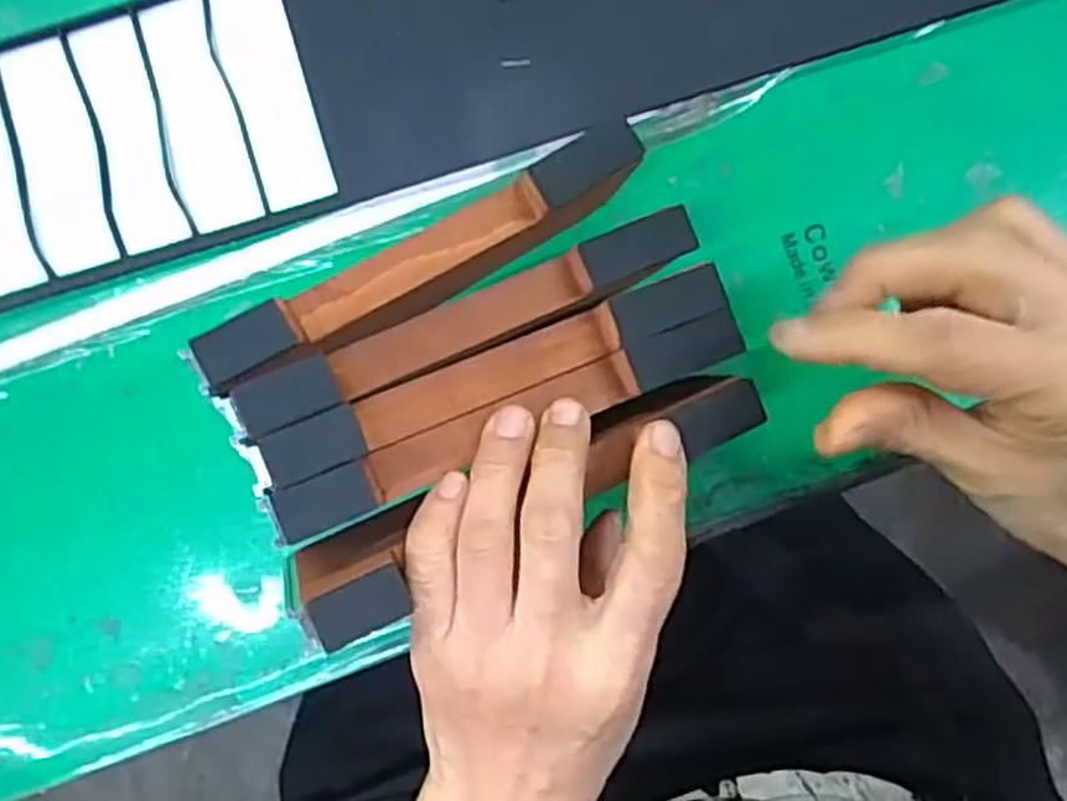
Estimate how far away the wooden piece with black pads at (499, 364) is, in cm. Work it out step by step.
Edges: (265, 484), (727, 307)
Physical span: about 14.9 cm
Span in pixels = sqrt((727 - 265)^2 + (484 - 307)^2) = 495 px
Focal length: about 850 px
Depth = focal length * physical span / span in pixels = 850 * 14.9 / 495 = 25.6 cm
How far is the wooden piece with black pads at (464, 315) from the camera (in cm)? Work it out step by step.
Edges: (236, 418), (692, 230)
Physical span: about 15.0 cm
Span in pixels = sqrt((692 - 236)^2 + (418 - 230)^2) = 493 px
Depth = focal length * physical span / span in pixels = 850 * 15.0 / 493 = 25.9 cm
